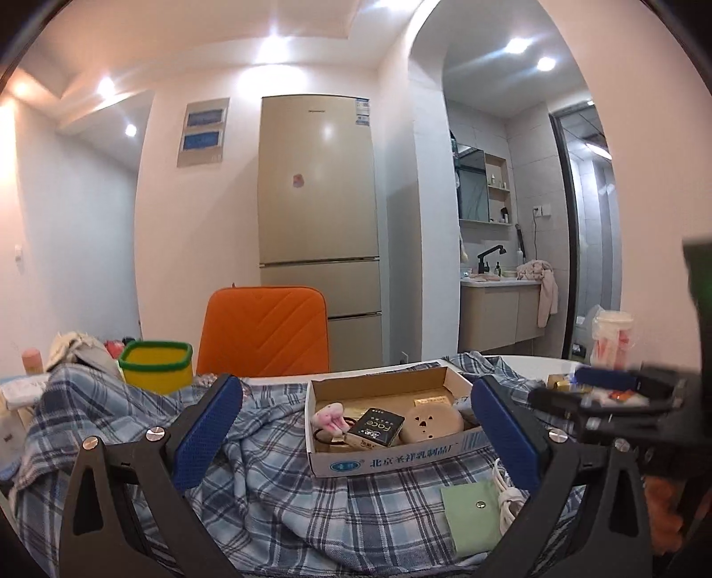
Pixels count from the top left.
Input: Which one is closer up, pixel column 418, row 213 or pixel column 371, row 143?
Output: Pixel column 371, row 143.
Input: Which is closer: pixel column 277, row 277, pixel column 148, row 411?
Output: Pixel column 148, row 411.
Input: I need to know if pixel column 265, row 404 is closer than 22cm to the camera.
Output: No.
